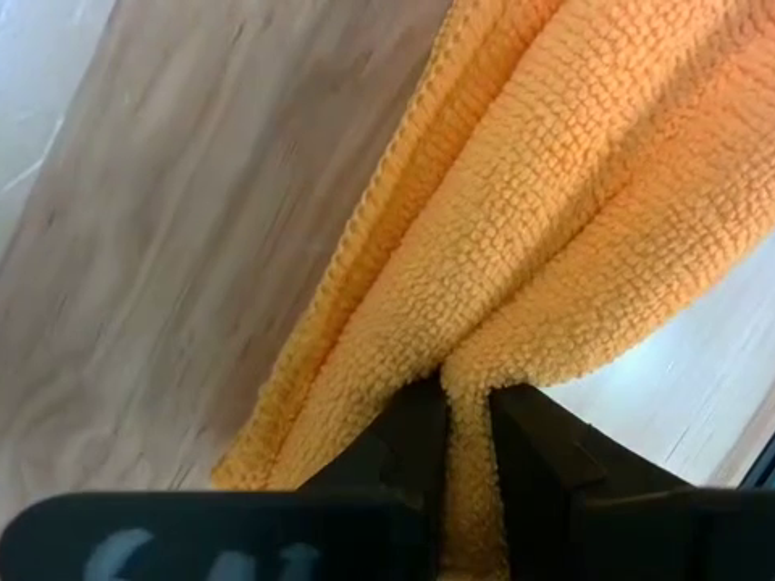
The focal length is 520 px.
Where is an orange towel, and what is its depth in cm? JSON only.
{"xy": [478, 363], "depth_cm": 8.5}
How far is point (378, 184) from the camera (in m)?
0.078
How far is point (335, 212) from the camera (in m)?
0.077
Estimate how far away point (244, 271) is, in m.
0.075
